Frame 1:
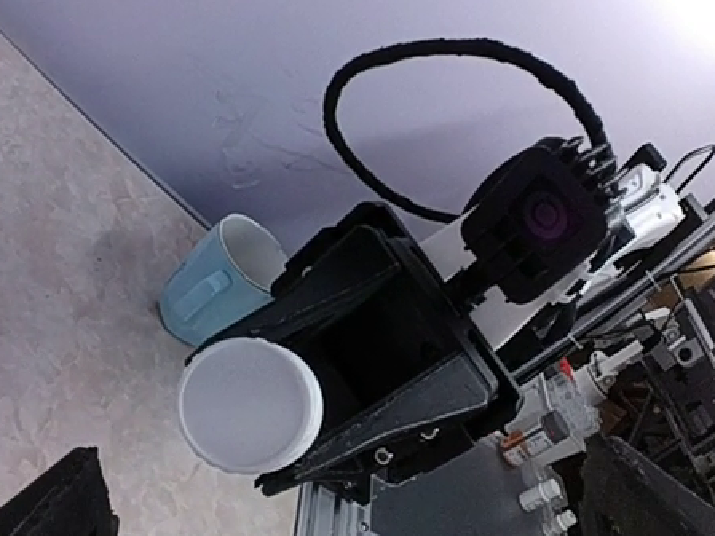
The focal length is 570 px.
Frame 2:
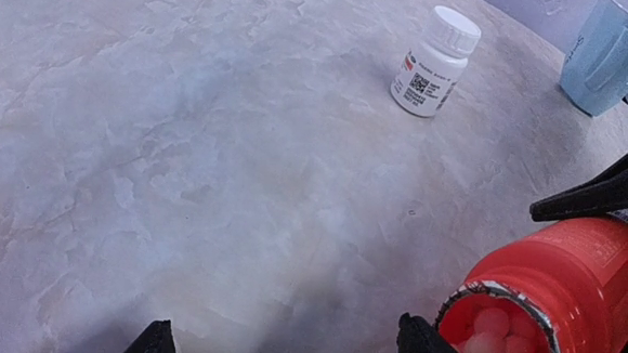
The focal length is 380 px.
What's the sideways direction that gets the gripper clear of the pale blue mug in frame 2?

Left

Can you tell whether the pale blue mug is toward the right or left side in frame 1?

Left

